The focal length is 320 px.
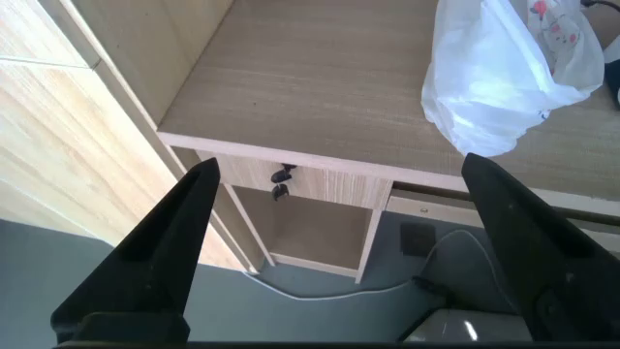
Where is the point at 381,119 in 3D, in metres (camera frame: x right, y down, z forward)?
(0.095, -0.081, 0.424)

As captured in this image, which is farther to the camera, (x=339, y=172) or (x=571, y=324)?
(x=339, y=172)

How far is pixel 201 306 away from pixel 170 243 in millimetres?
1049

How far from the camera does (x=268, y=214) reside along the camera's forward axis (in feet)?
2.87

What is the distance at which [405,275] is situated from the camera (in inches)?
40.34

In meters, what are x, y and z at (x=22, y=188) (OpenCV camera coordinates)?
(-0.649, 0.019, 0.701)

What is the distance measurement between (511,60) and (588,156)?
196 mm

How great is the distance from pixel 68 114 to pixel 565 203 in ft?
2.07

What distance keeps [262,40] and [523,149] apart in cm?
41.9

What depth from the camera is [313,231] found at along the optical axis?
3.224ft

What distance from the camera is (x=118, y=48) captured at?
0.34 metres

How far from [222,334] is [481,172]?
1.03 meters

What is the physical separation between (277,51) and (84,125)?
0.30m

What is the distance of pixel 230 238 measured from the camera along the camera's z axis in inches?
30.12

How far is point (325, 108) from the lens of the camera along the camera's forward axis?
0.44 meters

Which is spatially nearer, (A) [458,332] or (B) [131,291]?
(B) [131,291]

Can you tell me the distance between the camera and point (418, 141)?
0.40 metres

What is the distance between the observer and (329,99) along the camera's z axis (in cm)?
44.7

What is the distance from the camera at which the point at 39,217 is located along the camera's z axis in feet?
2.99

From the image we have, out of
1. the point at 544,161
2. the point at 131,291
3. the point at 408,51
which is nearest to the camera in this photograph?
the point at 131,291

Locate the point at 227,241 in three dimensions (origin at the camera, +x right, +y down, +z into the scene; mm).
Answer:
(-200, 149, 755)

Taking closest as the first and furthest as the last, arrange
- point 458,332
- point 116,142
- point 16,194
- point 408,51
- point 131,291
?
point 131,291 → point 116,142 → point 408,51 → point 16,194 → point 458,332

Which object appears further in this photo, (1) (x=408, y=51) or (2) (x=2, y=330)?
(2) (x=2, y=330)
